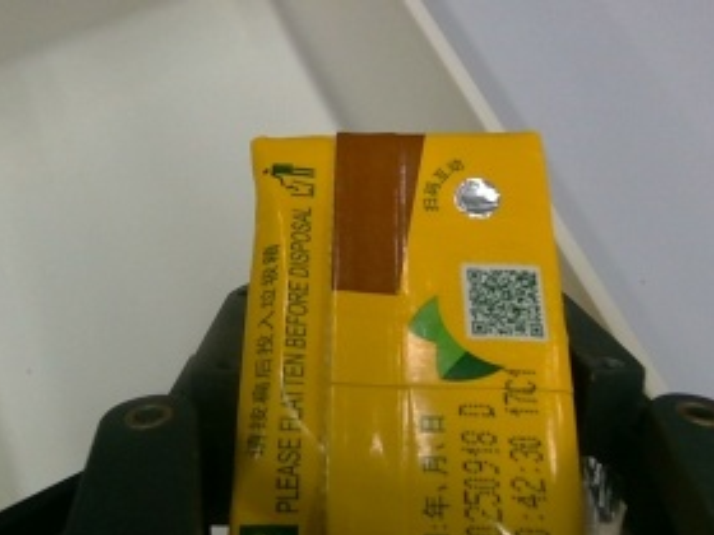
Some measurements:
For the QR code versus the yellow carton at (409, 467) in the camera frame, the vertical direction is up.
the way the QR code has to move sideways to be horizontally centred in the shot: left.
